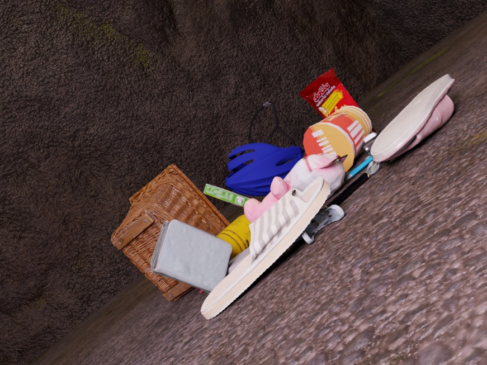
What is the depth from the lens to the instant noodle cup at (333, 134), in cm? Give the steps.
Opposite edges: (305, 154), (368, 115)
True size across the line of sight ≈ 16.4 cm
Size in the image = √((368 − 305)² + (154 − 115)²) = 74 px
Focal length ≈ 510 px
Distance = focal length × true size ÷ size in the image = 510 × 16.4 ÷ 74 = 113.0 cm
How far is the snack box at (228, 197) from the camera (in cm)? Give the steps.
Opposite edges: (204, 187), (246, 201)
True size across the line of sight ≈ 10.7 cm
Size in the image = √((246 − 204)² + (201 − 187)²) = 44 px
Distance = focal length × true size ÷ size in the image = 510 × 10.7 ÷ 44 = 124.0 cm
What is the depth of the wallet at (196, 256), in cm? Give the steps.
Opposite edges: (156, 243), (227, 268)
True size across the line of sight ≈ 13.0 cm
Size in the image = √((227 − 156)² + (268 − 243)²) = 75 px
Distance = focal length × true size ÷ size in the image = 510 × 13.0 ÷ 75 = 88.4 cm
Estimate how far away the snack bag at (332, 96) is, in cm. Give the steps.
Opposite edges: (331, 67), (357, 107)
True size across the line of sight ≈ 12.1 cm
Size in the image = √((357 − 331)² + (107 − 67)²) = 48 px
Distance = focal length × true size ÷ size in the image = 510 × 12.1 ÷ 48 = 128.6 cm
